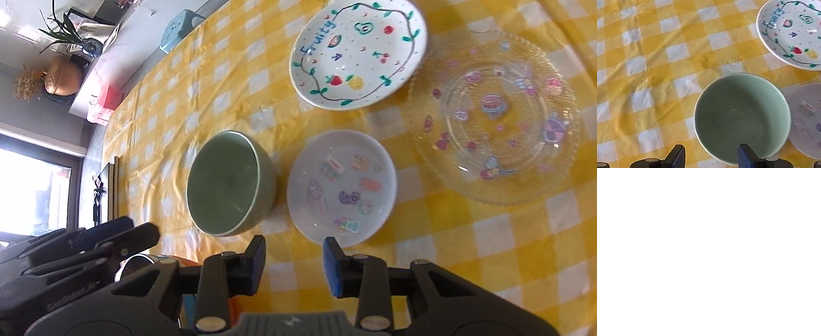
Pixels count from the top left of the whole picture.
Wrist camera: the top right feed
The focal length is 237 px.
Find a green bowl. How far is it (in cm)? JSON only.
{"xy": [741, 117], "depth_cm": 27.8}
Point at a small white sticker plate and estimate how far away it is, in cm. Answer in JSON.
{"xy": [820, 120], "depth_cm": 27.9}
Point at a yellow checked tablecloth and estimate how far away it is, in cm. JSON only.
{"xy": [646, 40], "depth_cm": 35.3}
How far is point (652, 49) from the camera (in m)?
0.345
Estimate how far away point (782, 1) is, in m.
0.357
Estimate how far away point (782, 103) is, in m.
0.243
